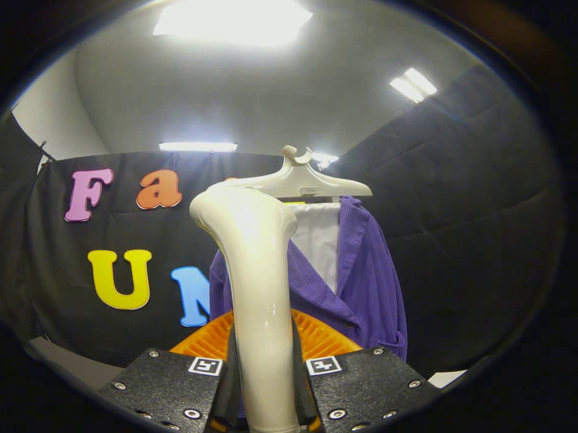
> Answer this for the image: the point at (380,278) closer to the camera than the grey ceiling at (235,95)?
Yes
> Answer this for the image: the point at (391,134) closer to the camera than the point at (428,280)?
No
> Answer this for the image: the point at (237,108) closer to the camera than the point at (325,202)?
No
> Answer this for the image: the point at (261,119) closer to the camera than the point at (378,234)?
No
> So how far is the grey ceiling at (235,95) from the point at (325,202)? (in millimetres) A rough figure will do. Answer in a sentence.
Measured point to point, the grey ceiling at (235,95) and the point at (325,202) are 2278mm apart.
> dist the point at (237,108) to the point at (391,134)? (in millimetres) A rough figure will do. Answer in a sentence.
As the crow flies, the point at (237,108) to the point at (391,134) is 2075mm.
> How far does the point at (380,278) sit from the point at (428,280)? (in millimetres) A rough figure will do. Answer in a sentence.
The straight-line distance between the point at (428,280) and the point at (380,278) is 467mm.
